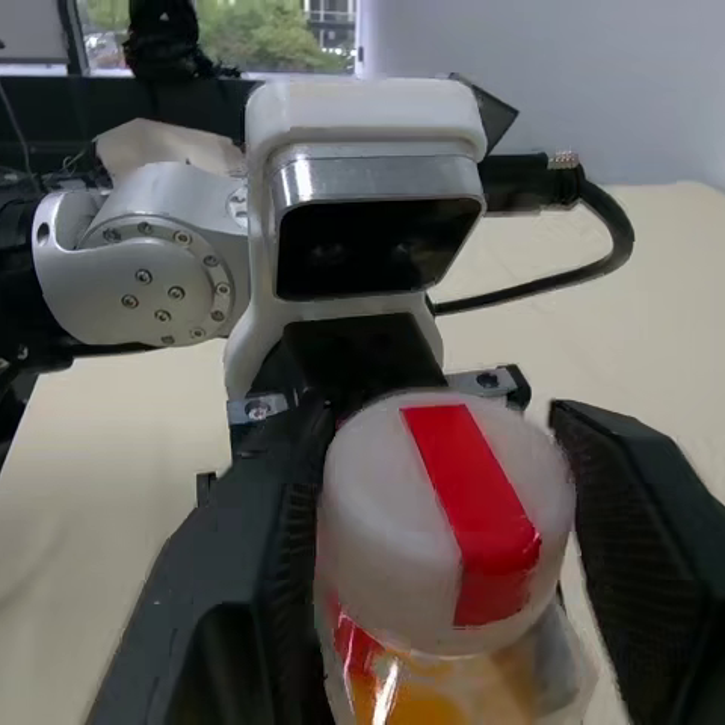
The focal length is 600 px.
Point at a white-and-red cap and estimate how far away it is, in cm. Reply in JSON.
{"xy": [449, 499], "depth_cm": 8.3}
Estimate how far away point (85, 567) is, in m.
0.284
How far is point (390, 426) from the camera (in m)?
0.096
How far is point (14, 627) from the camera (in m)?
0.259
